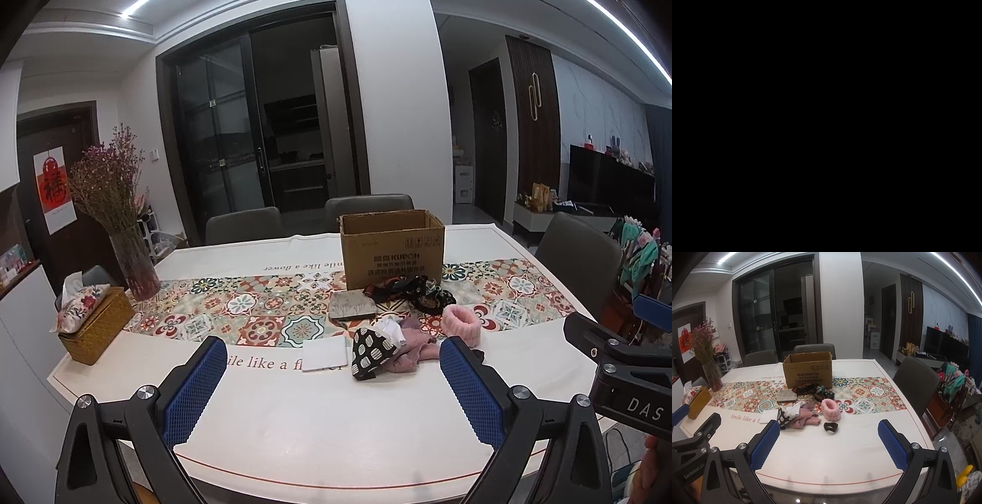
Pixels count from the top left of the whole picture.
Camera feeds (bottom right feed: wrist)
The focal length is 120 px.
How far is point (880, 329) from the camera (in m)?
3.248
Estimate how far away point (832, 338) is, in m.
1.615
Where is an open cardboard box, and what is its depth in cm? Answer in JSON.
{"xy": [808, 371], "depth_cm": 54.1}
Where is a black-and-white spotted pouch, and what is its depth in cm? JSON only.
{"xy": [783, 417], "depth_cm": 37.0}
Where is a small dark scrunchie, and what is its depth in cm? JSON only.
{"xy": [830, 427], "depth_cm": 39.8}
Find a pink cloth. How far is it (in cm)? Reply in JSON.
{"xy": [805, 419], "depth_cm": 41.6}
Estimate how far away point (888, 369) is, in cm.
239.5
